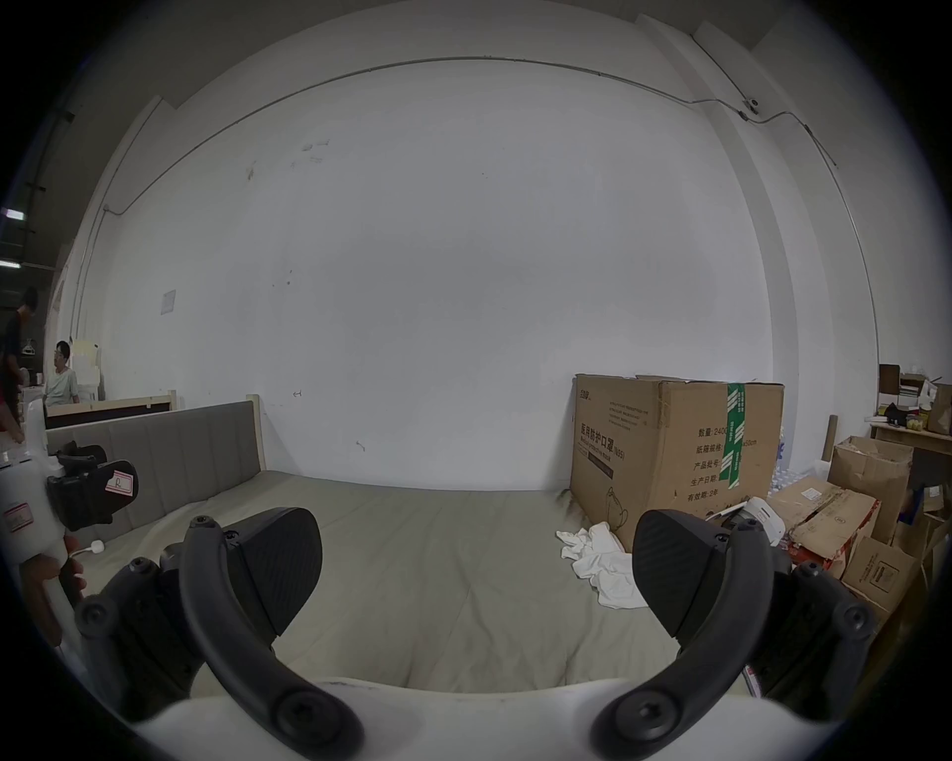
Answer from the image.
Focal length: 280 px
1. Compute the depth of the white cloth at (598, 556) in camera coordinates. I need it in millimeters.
583 millimeters
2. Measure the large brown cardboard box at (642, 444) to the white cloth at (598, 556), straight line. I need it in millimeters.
307 millimeters
